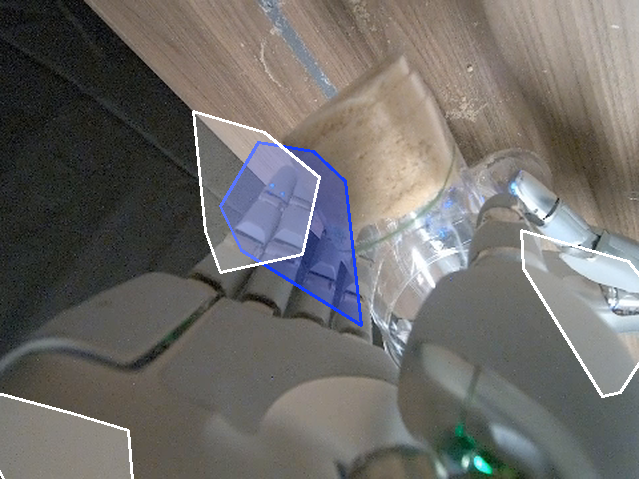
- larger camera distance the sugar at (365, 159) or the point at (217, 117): the point at (217, 117)
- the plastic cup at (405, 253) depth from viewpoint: 10.6 centimetres
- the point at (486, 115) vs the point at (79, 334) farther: the point at (486, 115)
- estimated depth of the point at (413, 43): 27.1 centimetres
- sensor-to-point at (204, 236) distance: 51.4 centimetres
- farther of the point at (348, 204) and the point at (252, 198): the point at (252, 198)
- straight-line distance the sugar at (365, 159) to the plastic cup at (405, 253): 3.4 centimetres
